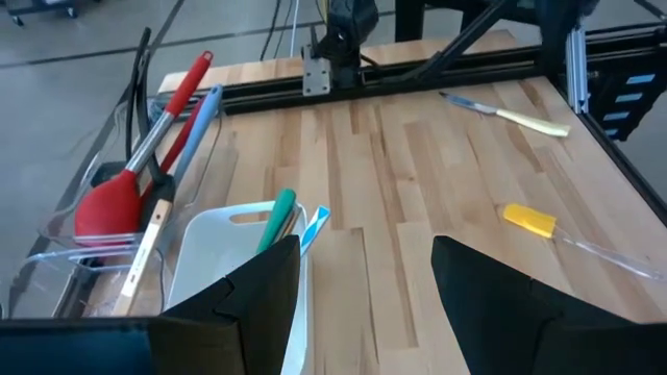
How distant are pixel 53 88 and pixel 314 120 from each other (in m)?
2.957

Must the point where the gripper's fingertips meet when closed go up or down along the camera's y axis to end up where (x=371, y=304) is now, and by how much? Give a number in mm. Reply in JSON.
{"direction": "down", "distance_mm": 111}

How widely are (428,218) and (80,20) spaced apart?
167.35 inches

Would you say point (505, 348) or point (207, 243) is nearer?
point (505, 348)

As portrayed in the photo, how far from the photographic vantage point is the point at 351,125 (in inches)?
22.88

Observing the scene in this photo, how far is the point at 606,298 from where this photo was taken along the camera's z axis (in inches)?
14.13

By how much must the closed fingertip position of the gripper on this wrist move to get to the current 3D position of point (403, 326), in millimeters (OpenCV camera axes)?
(63, 129, 256)

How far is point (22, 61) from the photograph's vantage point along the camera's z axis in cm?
286.5

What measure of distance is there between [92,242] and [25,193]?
6.756ft

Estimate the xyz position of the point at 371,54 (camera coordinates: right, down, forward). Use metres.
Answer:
(0.074, -0.286, 0.708)

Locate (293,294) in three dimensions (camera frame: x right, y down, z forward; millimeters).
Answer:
(-12, 29, 95)

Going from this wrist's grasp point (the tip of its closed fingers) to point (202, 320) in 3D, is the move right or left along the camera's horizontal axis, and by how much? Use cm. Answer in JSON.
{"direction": "left", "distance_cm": 3.3}

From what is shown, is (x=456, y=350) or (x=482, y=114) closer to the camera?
(x=456, y=350)

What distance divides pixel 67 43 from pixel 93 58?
511mm

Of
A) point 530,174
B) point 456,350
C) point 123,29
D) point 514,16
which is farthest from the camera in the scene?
point 123,29

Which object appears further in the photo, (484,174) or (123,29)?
(123,29)

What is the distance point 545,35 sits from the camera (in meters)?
0.570

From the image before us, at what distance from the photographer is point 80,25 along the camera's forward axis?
3206 mm

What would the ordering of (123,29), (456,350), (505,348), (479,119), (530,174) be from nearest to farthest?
(505,348) < (456,350) < (530,174) < (479,119) < (123,29)

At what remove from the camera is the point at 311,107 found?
625 millimetres

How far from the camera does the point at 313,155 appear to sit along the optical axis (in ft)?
1.791

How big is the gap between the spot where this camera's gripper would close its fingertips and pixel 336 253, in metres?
0.328

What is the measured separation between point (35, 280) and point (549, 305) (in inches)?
22.58

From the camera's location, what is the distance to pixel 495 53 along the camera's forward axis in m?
0.640

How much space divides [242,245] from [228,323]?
392 millimetres

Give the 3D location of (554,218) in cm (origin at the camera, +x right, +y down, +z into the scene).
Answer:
(27.3, 3.4, 41.8)

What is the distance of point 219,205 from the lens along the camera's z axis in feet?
1.651
